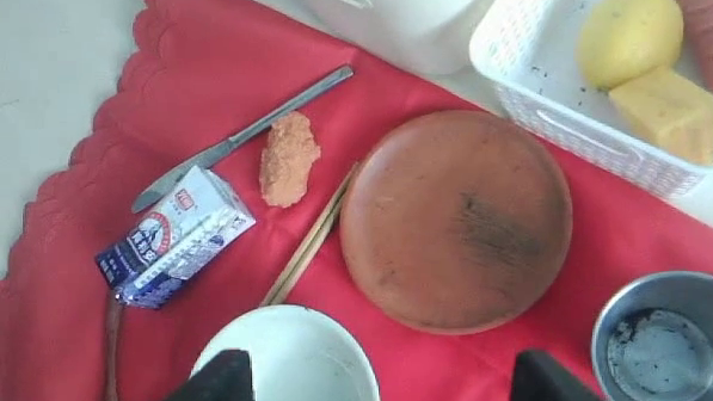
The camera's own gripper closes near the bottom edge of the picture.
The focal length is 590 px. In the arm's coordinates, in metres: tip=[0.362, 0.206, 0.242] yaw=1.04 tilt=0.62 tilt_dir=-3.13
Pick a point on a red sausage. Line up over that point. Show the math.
Red sausage: at (712, 30)
Spot straight below the gripper: (516, 349)
Offset right in the image ~ 0.114 m
Offset up in the image ~ 0.184 m
Image right, in the arm's axes = (cos(yaw), sin(yaw)) = (cos(1.04), sin(1.04)) = (0.506, 0.862)
Image up, in the arm's axes = (-sin(yaw), cos(yaw)) = (-0.862, 0.506)
Move = offset right * image right + offset up * image up = 0.114 * (0.506, 0.862) + 0.184 * (-0.862, 0.506) = (-0.101, 0.191) m
Target = tip + move = (0.362, 0.206) + (-0.101, 0.191) = (0.261, 0.397) m
Length of the move = sqrt((-0.101)**2 + 0.191**2) = 0.216 m
Lined up before the move (within 0.02 m)? 0.216 >= 0.02, so no
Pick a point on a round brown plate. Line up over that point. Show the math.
Round brown plate: at (455, 218)
Spot straight below the gripper: (516, 349)
Offset right in the image ~ -0.037 m
Offset up in the image ~ 0.083 m
Image right, in the arm's axes = (cos(yaw), sin(yaw)) = (cos(1.04), sin(1.04)) = (0.506, 0.862)
Image up, in the arm's axes = (-sin(yaw), cos(yaw)) = (-0.862, 0.506)
Move = offset right * image right + offset up * image up = -0.037 * (0.506, 0.862) + 0.083 * (-0.862, 0.506) = (-0.090, 0.010) m
Target = tip + move = (0.362, 0.206) + (-0.090, 0.010) = (0.272, 0.216) m
Length of the move = sqrt((-0.090)**2 + 0.010**2) = 0.091 m
Lined up before the move (within 0.02 m)? 0.091 >= 0.02, so no
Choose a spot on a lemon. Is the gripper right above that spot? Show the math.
Lemon: at (629, 37)
Spot straight below the gripper: (516, 349)
Offset right in the image ~ 0.069 m
Offset up in the image ~ 0.173 m
Image right, in the arm's axes = (cos(yaw), sin(yaw)) = (cos(1.04), sin(1.04)) = (0.506, 0.862)
Image up, in the arm's axes = (-sin(yaw), cos(yaw)) = (-0.862, 0.506)
Move = offset right * image right + offset up * image up = 0.069 * (0.506, 0.862) + 0.173 * (-0.862, 0.506) = (-0.114, 0.147) m
Target = tip + move = (0.362, 0.206) + (-0.114, 0.147) = (0.248, 0.353) m
Length of the move = sqrt((-0.114)**2 + 0.147**2) = 0.186 m
Lined up (within 0.02 m)? 0.186 >= 0.02, so no
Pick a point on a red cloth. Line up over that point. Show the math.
Red cloth: at (219, 60)
Spot straight below the gripper: (516, 349)
Offset right in the image ~ -0.229 m
Offset up in the image ~ 0.222 m
Image right, in the arm's axes = (cos(yaw), sin(yaw)) = (cos(1.04), sin(1.04)) = (0.506, 0.862)
Image up, in the arm's axes = (-sin(yaw), cos(yaw)) = (-0.862, 0.506)
Move = offset right * image right + offset up * image up = -0.229 * (0.506, 0.862) + 0.222 * (-0.862, 0.506) = (-0.307, -0.085) m
Target = tip + move = (0.362, 0.206) + (-0.307, -0.085) = (0.055, 0.121) m
Length of the move = sqrt((-0.307)**2 + (-0.085)**2) = 0.319 m
Lined up before the move (within 0.02 m)? 0.319 >= 0.02, so no
